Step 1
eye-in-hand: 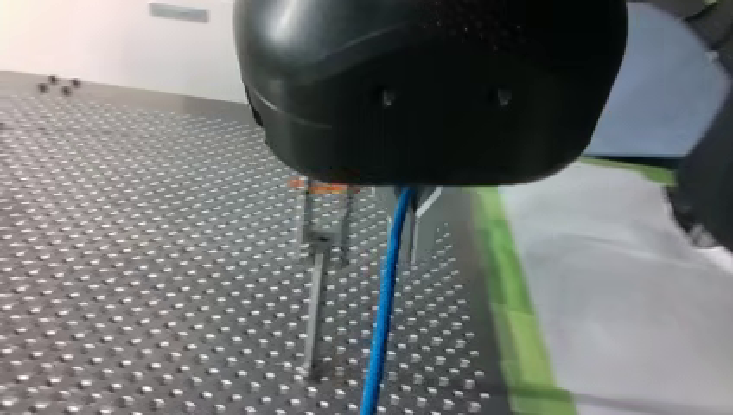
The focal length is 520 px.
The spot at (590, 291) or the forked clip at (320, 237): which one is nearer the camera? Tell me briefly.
The forked clip at (320, 237).
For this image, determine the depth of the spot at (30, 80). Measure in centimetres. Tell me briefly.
The spot at (30, 80) sits about 70.4 centimetres away.
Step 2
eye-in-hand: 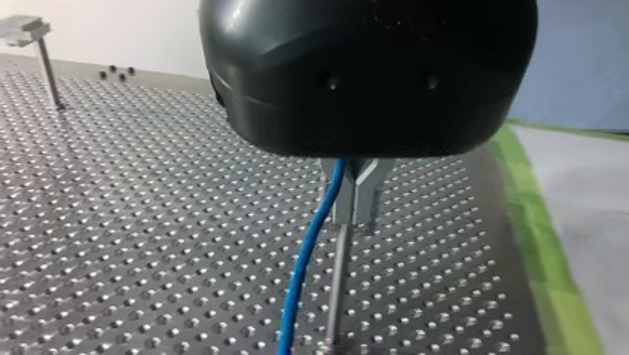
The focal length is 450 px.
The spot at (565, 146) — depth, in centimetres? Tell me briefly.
Maybe 61.9 centimetres.
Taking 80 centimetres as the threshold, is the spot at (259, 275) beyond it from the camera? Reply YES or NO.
NO
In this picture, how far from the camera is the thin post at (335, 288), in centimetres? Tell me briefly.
Roughly 27.8 centimetres.
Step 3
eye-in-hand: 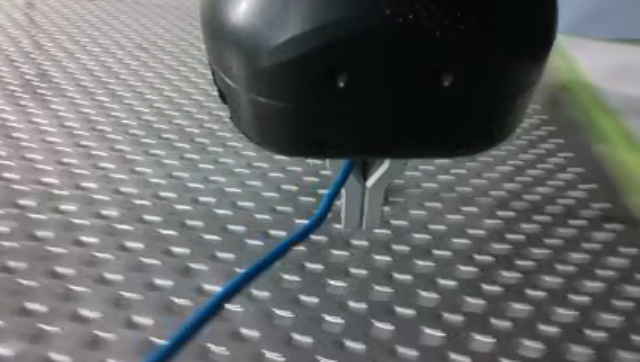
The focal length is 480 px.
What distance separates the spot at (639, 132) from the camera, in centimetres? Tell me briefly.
That's 37.4 centimetres.
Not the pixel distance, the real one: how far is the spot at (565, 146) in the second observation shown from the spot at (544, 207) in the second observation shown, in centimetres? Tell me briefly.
The distance is about 18.8 centimetres.
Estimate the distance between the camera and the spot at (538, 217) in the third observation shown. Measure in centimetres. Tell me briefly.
26.1 centimetres from the camera.
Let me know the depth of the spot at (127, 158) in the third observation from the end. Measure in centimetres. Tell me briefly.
Approximately 58.7 centimetres.
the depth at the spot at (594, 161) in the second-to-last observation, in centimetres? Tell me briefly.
Somewhere near 58.8 centimetres.
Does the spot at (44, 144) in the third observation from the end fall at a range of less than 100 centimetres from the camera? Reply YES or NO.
YES
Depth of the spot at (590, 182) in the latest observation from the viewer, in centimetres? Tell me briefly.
I'd say 29.8 centimetres.
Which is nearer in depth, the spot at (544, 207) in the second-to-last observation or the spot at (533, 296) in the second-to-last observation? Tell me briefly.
the spot at (533, 296) in the second-to-last observation
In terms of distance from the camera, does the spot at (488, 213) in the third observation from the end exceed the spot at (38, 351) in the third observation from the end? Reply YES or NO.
YES
